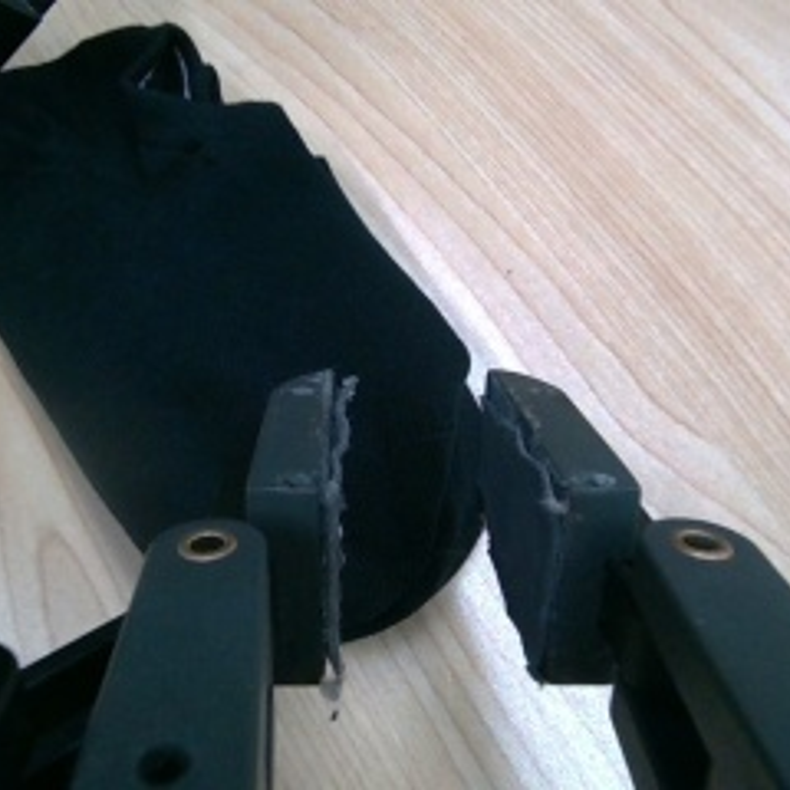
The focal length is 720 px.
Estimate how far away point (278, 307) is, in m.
0.168
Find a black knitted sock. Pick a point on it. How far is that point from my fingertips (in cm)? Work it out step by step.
Where the fingertips would meet: pixel (410, 436), depth ≈ 11.2 cm
Black knitted sock: pixel (182, 274), depth ≈ 17.4 cm
Ahead = object depth − fingertip depth = 17.4 − 11.2 = 6.2 cm
Right of the fingertips ≈ -5.1 cm
Down from the fingertips ≈ -3.6 cm
Total distance = √(ahead² + right² + down²) = √(6.2² + (-5.1)² + (-3.6)²) = 8.8 cm
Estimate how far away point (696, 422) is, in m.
0.152
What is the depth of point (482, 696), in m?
0.130
